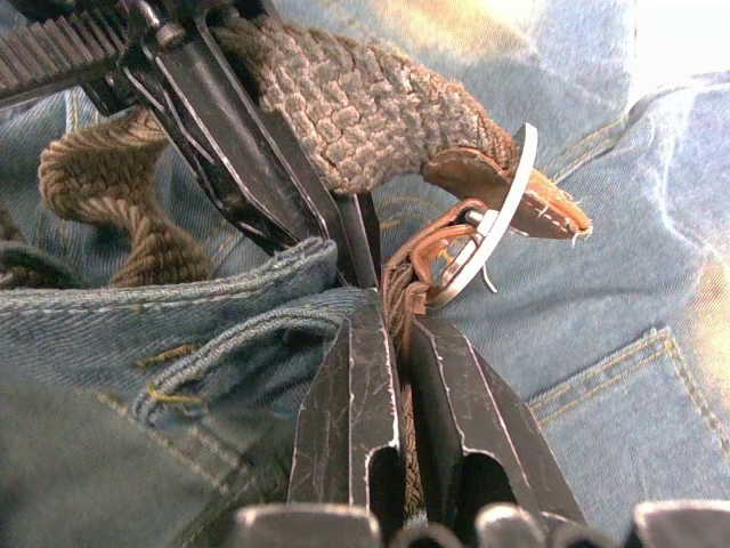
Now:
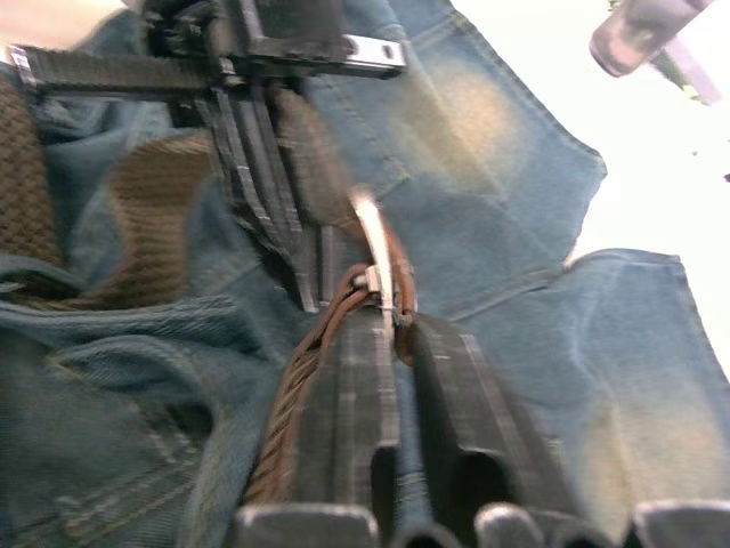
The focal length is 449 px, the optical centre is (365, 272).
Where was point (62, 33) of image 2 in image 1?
out of view
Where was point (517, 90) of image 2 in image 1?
out of view
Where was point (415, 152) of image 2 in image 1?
[409, 22]
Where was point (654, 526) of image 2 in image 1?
on the gripper
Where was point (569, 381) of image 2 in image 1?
[666, 255]
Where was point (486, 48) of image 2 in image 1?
out of view
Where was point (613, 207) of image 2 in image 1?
[662, 25]
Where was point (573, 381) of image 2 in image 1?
[670, 254]
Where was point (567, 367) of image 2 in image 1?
[660, 238]
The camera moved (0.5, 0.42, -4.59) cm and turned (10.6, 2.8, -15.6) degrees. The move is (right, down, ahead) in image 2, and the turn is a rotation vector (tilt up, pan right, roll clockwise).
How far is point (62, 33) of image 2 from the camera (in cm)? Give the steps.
Match in image 1: out of view, so can't triangulate
Estimated depth ≈ 20.7 cm
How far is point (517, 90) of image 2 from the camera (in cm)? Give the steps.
Match in image 1: out of view, so can't triangulate
Estimated depth ≈ 36.1 cm
